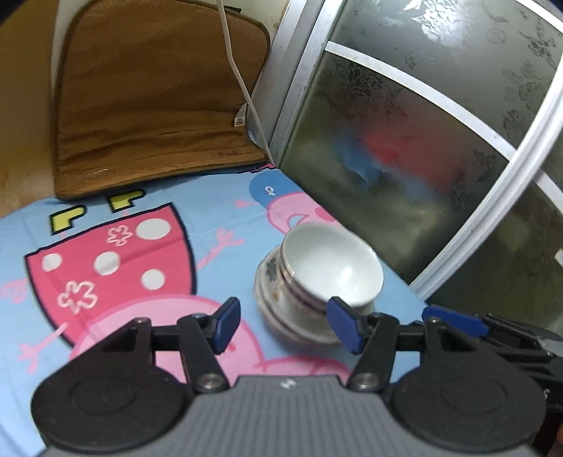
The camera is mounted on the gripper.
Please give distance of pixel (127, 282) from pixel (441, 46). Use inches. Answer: 21.0 inches.
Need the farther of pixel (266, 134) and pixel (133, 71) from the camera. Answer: Pixel (266, 134).
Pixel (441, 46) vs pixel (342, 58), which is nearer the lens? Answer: Pixel (441, 46).
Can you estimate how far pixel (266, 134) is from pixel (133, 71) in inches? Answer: 13.3 inches.
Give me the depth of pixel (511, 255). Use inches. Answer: 12.0 inches.
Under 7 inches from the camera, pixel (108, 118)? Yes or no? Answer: No.
